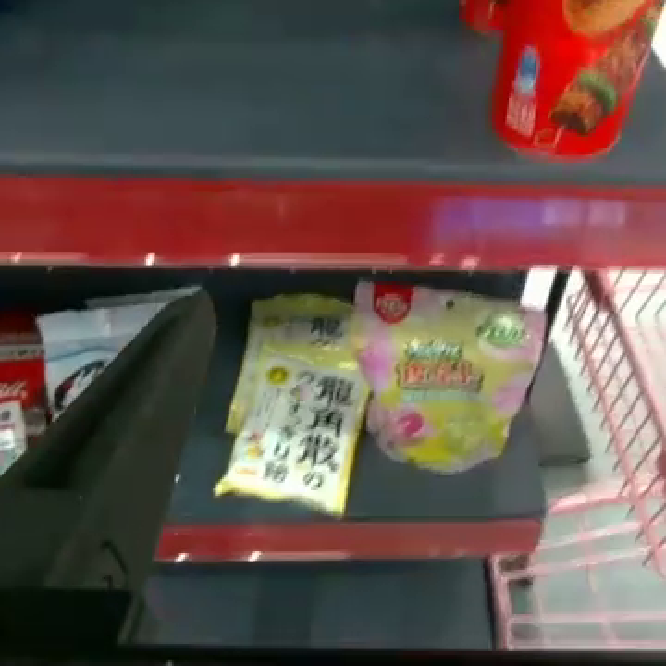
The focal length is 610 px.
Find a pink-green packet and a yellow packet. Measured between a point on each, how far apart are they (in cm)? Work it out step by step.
Pink-green packet: pixel (446, 380), depth ≈ 56.0 cm
Yellow packet: pixel (304, 417), depth ≈ 64.6 cm
Gap in the image plane ≈ 15.1 cm
Depth gap = 64.6 - 56.0 = 8.6 cm
Distance = sqrt(gap in the image plane^2 + depth gap^2) = sqrt(15.1^2 + 8.6^2) = 17.4 cm
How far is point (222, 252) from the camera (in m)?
0.292
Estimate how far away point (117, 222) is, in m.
0.284
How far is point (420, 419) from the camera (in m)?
0.591
